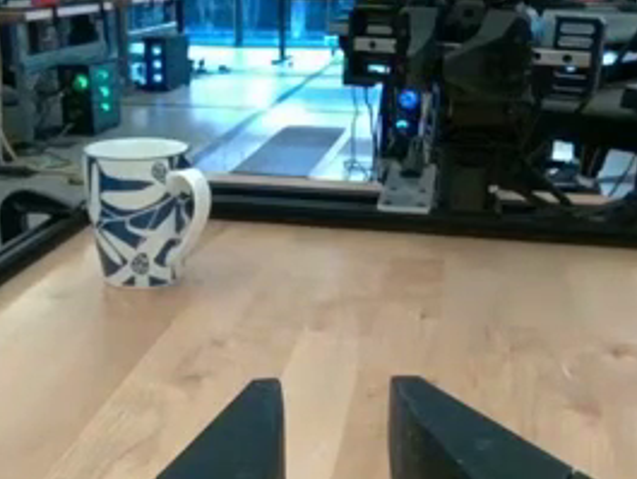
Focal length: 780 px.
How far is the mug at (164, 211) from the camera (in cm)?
60.7
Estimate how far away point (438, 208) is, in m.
0.776
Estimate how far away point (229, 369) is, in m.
0.499
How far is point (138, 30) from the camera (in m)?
4.807
